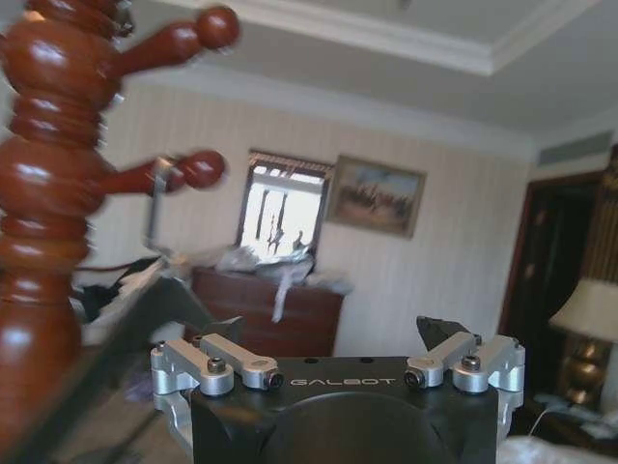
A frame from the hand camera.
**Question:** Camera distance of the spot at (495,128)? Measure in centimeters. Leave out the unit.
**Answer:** 346.8

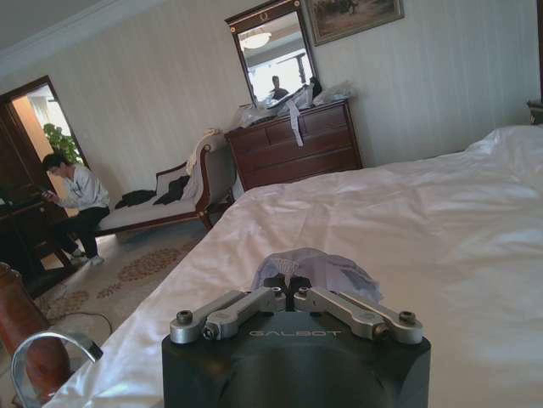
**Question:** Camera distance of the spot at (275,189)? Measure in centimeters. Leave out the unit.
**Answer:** 162.9

